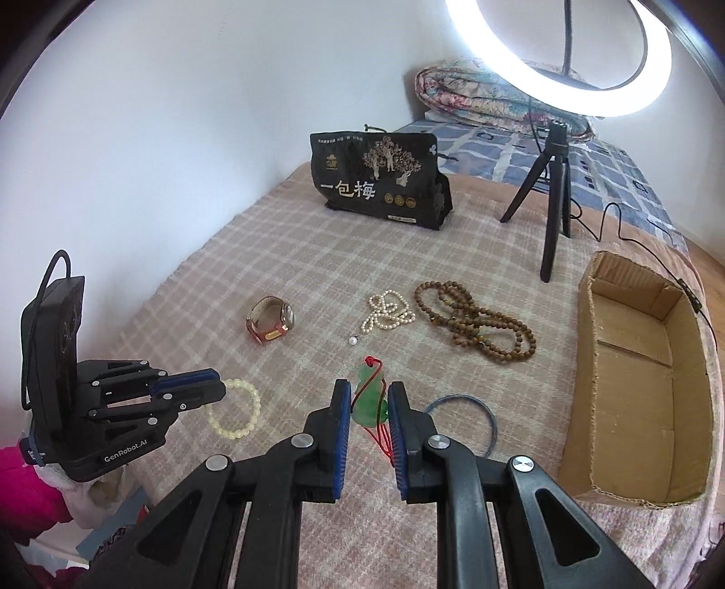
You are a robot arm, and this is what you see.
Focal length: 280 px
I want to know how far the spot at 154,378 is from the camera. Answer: 16.7 cm
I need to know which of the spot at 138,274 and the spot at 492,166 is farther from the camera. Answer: the spot at 492,166
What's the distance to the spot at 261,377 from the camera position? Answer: 28.5 cm
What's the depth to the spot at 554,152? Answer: 23.3 cm
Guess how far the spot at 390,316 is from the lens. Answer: 30.6 cm
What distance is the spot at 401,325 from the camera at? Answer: 29.4 cm
